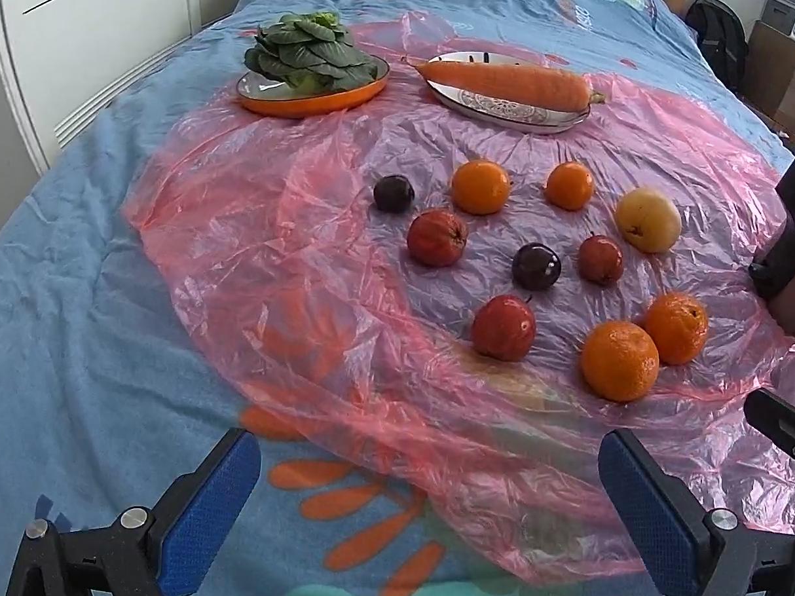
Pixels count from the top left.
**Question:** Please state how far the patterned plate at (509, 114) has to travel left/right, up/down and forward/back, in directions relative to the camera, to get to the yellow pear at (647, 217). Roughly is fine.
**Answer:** Right 77 millimetres; down 132 millimetres; back 109 millimetres.

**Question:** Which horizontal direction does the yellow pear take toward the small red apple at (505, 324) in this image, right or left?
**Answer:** Left.

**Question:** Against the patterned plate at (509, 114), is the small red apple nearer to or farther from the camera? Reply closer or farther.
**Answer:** Closer.

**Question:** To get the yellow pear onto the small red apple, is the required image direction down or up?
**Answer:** Down.

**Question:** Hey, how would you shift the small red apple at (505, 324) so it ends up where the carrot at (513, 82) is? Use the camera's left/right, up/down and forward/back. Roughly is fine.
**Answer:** Right 51 millimetres; up 247 millimetres; forward 162 millimetres.

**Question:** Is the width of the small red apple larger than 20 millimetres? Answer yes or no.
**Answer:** Yes.

